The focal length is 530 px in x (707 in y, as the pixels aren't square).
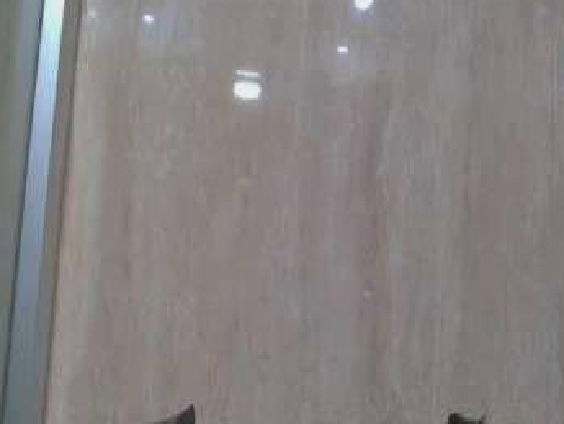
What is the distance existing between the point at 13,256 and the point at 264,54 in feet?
0.995

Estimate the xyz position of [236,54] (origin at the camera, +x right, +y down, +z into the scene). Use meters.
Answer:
(-0.053, -0.131, 0.610)

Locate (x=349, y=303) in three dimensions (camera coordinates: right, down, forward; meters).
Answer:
(0.070, 0.074, 0.557)

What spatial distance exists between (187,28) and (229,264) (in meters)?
0.209

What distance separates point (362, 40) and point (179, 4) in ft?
0.694

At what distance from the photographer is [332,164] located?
23.32 inches

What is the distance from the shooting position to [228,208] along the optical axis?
0.567 m

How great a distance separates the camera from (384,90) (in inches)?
24.40

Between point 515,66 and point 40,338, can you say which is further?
point 515,66

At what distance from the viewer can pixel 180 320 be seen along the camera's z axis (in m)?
0.534

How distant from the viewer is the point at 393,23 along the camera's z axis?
63.9 cm

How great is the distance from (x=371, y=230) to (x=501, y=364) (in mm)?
177

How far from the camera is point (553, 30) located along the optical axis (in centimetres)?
65.6

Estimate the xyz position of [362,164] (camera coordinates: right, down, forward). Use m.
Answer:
(0.088, -0.038, 0.596)

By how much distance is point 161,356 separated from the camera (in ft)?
1.719

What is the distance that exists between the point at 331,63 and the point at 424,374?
0.282 meters

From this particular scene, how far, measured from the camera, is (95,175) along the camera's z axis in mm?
557

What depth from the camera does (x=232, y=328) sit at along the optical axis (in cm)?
53.8
